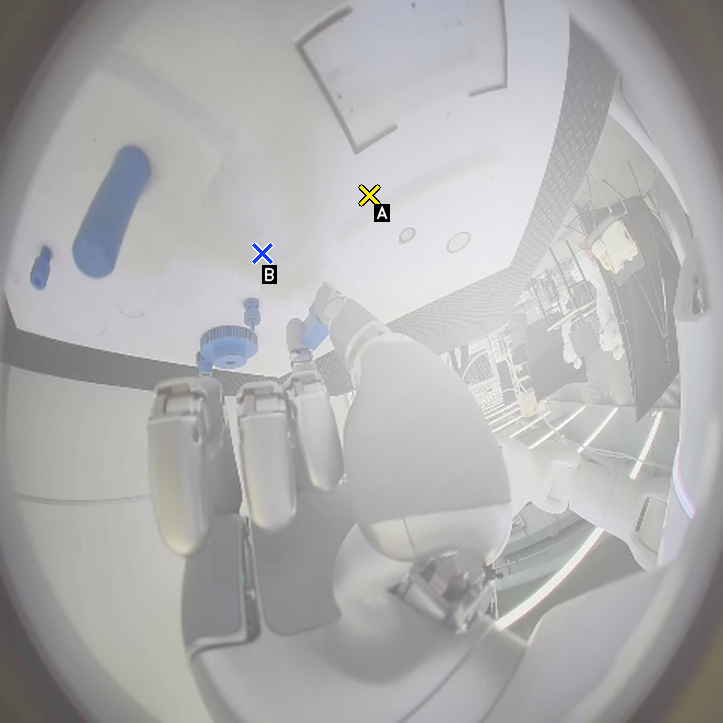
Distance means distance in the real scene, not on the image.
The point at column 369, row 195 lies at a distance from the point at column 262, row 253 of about 7.3 cm.
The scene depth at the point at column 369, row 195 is 10.1 cm.
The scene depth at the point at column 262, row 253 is 11.8 cm.
